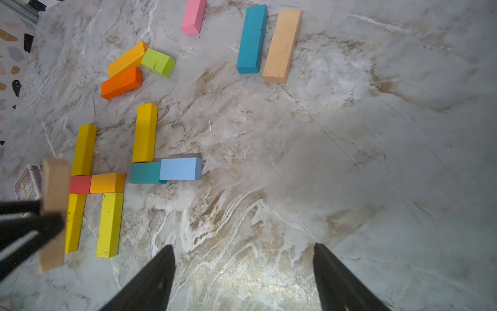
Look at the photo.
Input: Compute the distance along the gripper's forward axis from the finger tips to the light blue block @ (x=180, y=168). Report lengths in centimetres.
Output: 14.3 cm
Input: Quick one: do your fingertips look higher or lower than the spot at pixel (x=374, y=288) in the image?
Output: higher
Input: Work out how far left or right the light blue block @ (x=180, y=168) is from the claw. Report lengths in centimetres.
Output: left: 9.0 cm
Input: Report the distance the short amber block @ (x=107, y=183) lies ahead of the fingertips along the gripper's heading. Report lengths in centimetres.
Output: 17.0 cm
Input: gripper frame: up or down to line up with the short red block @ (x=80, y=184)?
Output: down
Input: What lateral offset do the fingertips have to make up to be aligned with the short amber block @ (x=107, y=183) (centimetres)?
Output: left: 22.6 cm
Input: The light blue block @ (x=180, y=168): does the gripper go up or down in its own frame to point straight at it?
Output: down
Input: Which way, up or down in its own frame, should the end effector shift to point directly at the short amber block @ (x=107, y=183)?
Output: down
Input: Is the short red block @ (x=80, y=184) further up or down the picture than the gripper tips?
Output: up
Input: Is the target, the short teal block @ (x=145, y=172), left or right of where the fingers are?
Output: left
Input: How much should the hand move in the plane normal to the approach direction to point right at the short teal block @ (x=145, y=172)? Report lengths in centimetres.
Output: left: 15.0 cm, then down: 5.0 cm
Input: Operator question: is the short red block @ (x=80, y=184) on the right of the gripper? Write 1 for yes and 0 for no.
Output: 0
